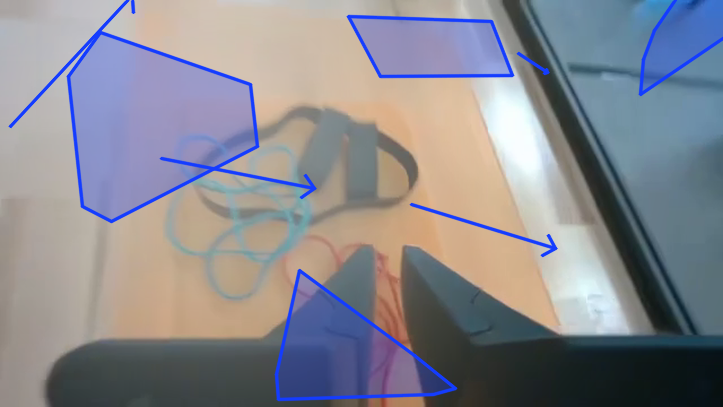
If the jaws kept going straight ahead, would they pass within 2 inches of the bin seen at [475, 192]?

no

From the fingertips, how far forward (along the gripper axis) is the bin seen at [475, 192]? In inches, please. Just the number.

6.6

